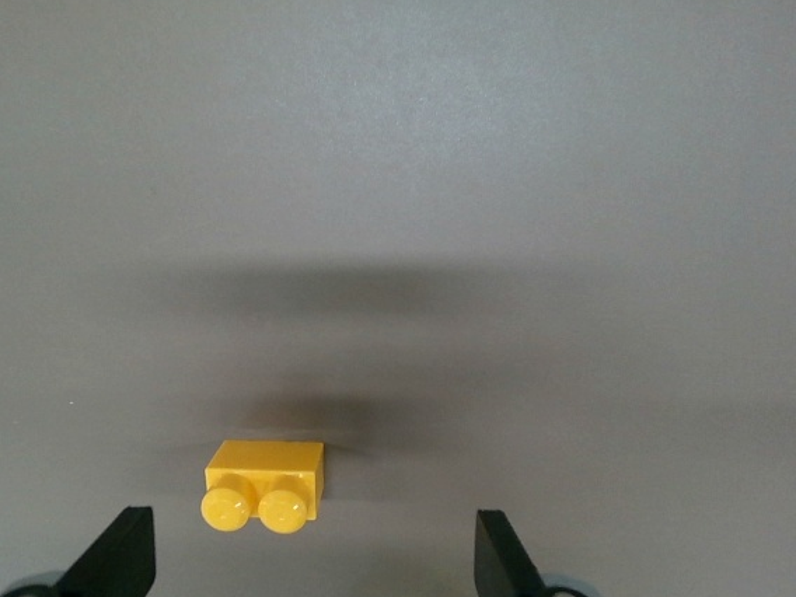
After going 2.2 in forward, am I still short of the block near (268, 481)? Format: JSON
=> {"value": true}
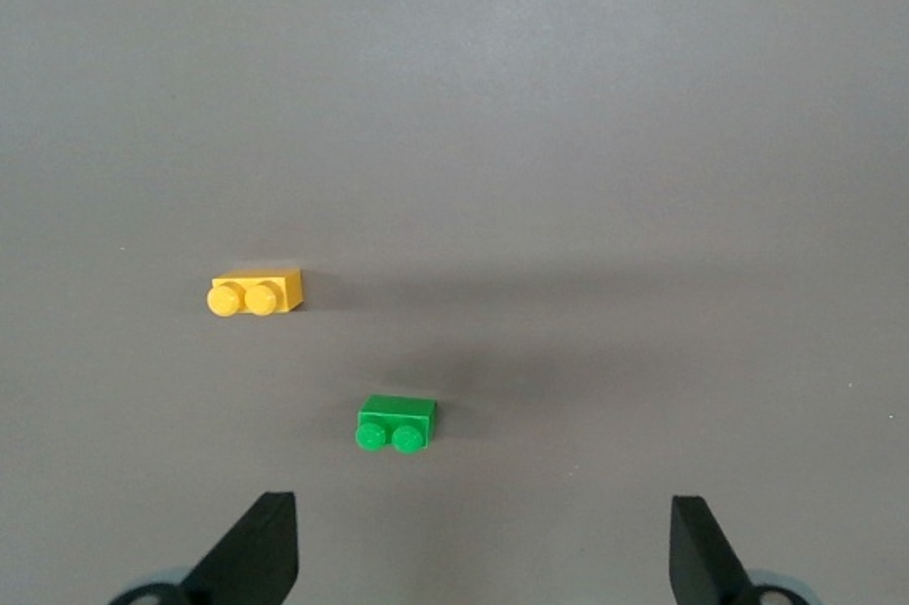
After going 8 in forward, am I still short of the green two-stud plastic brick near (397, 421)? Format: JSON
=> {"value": true}
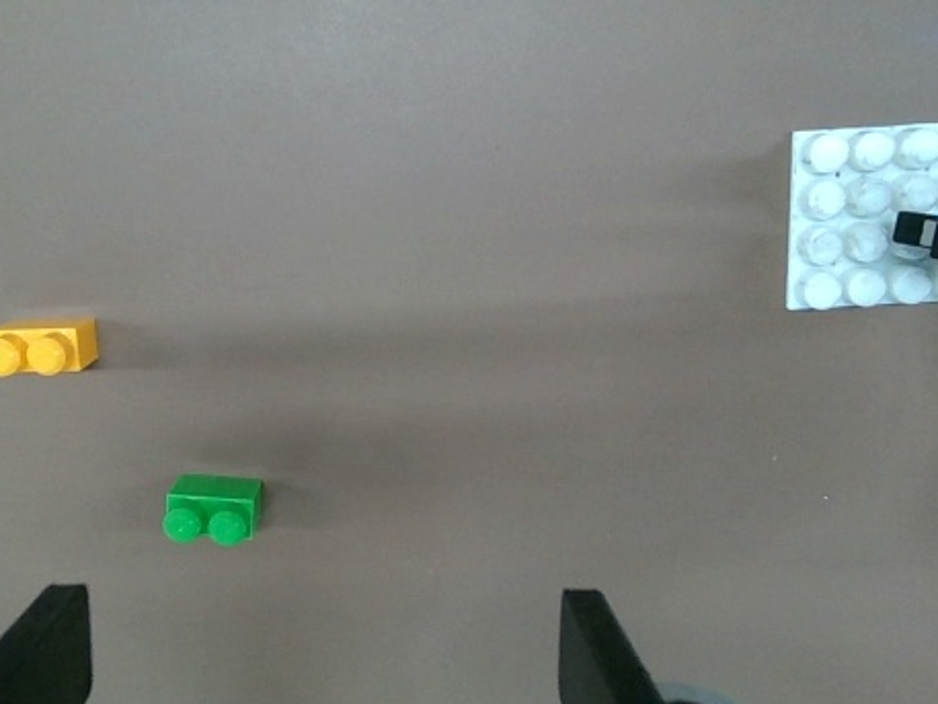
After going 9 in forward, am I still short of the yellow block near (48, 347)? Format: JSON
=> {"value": true}
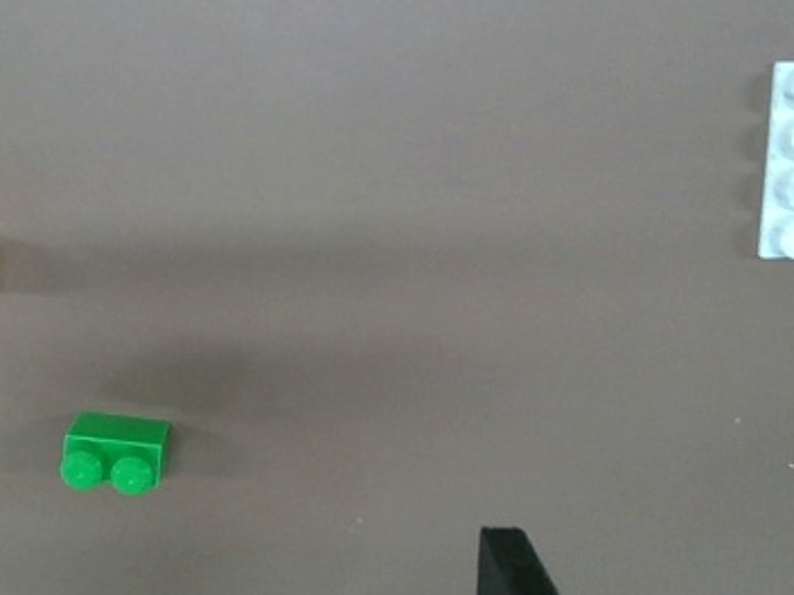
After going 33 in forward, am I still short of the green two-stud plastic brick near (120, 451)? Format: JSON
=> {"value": false}
